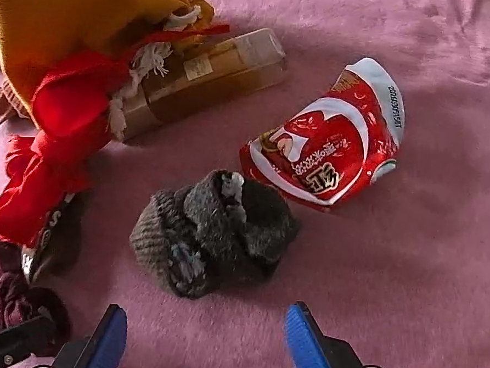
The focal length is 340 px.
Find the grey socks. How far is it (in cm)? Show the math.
Location: (213, 235)
Edge pixels: (138, 262), (289, 207)
Span in the image = sqrt((289 - 138)^2 + (262 - 207)^2) = 161 px
Physical span: about 7.2 cm
Distance from the camera = focal length * physical span / span in the image = 340 * 7.2 / 161 = 15.2 cm
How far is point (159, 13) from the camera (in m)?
0.163
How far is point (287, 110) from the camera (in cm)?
19.0
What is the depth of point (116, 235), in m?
0.202
